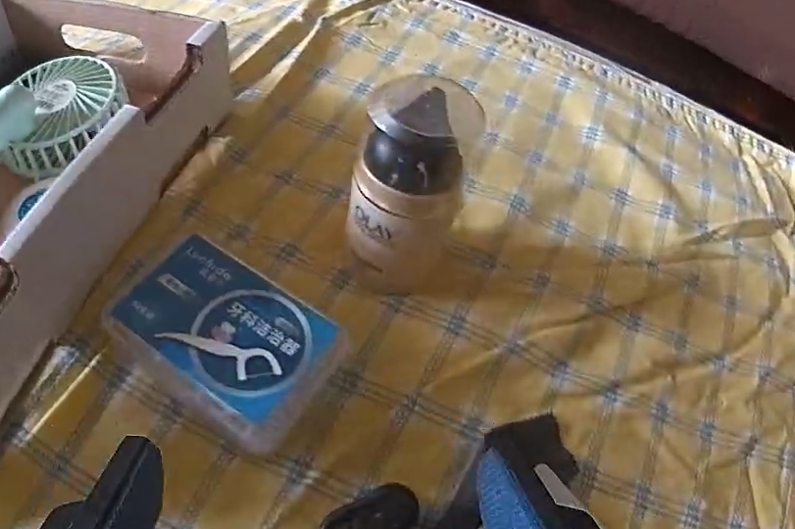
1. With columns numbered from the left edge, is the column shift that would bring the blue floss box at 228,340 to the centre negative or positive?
Positive
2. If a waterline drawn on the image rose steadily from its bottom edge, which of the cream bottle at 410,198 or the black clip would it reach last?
The cream bottle
